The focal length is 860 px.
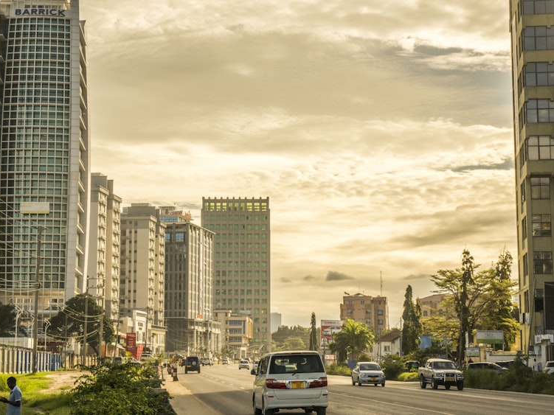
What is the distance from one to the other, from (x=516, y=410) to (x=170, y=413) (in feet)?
40.4

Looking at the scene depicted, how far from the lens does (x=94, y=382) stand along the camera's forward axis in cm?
2318

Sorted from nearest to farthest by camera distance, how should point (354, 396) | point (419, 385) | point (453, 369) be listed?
point (354, 396) < point (453, 369) < point (419, 385)

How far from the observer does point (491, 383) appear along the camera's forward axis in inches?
2240

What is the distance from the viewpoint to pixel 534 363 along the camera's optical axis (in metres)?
78.9

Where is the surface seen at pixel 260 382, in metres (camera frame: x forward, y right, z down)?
(28.07, -0.56, 5.71)

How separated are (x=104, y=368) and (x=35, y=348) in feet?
181

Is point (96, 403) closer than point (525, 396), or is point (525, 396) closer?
point (96, 403)

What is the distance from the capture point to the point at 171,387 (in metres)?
56.4

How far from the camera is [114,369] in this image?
23.8 m

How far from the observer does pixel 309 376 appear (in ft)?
87.9

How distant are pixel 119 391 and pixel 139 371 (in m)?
9.85

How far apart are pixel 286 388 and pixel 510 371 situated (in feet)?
109

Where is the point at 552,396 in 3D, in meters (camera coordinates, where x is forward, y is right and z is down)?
(44.98, 14.24, 9.82)

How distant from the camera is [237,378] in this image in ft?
250

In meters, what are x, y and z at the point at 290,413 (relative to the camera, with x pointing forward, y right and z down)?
(29.38, 0.45, 7.05)

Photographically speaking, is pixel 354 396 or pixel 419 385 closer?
pixel 354 396

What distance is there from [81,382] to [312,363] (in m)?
7.16

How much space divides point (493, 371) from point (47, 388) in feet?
97.8

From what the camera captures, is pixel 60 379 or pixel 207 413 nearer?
pixel 207 413

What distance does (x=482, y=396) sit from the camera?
41572 millimetres

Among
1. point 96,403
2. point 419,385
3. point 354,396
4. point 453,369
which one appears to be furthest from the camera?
point 419,385

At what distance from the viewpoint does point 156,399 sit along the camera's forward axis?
23293mm
